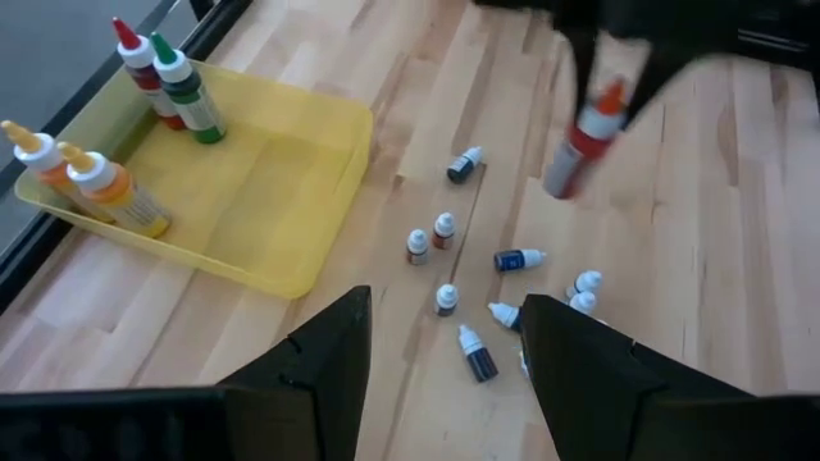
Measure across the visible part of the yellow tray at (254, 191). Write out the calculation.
True size ≈ 26.3 cm
Edge pixels: (75, 118), (348, 209)
Apparent size = √((348 − 75)² + (209 − 118)²) = 288 px
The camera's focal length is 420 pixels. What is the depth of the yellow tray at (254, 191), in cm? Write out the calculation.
Depth = focal length × true size / apparent size = 420 × 26.3 / 288 = 38.4 cm
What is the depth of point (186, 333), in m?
0.35
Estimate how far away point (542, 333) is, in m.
0.09
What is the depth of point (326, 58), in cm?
50.6
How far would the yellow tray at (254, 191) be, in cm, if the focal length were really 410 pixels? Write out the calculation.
Depth = focal length × true size / apparent size = 410 × 26.3 / 288 = 37.4 cm
